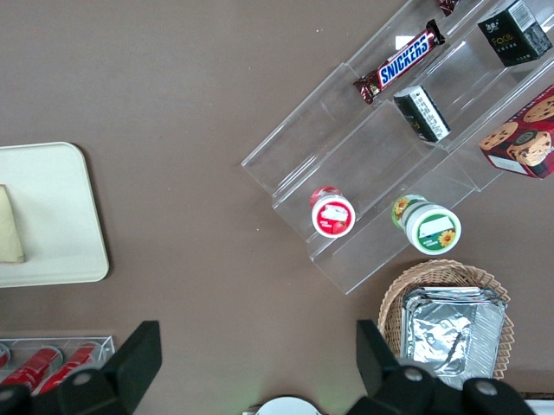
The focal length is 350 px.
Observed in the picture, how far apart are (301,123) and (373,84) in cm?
13.2

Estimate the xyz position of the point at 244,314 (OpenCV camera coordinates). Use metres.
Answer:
(-0.074, 0.213, 0.668)

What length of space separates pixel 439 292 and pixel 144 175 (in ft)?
1.818

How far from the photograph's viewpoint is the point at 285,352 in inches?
27.02

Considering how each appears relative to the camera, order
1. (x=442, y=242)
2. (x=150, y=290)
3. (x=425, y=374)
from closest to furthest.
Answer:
(x=425, y=374) → (x=442, y=242) → (x=150, y=290)

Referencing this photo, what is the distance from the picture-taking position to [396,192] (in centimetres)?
57.4

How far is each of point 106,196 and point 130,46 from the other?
0.844 feet

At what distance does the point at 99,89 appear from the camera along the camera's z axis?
22.36 inches

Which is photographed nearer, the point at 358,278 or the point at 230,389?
the point at 358,278

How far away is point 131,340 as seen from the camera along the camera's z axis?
0.123 m

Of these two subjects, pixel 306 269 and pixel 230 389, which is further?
pixel 230 389

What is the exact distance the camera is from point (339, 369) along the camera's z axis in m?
0.693

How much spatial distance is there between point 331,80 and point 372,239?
0.266m

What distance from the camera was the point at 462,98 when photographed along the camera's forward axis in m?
0.549

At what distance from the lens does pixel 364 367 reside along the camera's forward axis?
127mm

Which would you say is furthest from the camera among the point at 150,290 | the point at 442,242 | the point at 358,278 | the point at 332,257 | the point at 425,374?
the point at 150,290

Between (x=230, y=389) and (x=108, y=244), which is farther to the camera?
(x=230, y=389)

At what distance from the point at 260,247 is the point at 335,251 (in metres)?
0.137

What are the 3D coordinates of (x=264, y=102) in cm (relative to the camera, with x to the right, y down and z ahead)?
(-2.9, -16.8, 56.2)

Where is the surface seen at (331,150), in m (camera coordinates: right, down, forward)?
(0.082, -0.091, 0.575)

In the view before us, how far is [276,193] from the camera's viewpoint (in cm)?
59.3

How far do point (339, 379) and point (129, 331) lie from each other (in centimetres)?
43.4

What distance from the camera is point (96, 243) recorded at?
25.07 inches
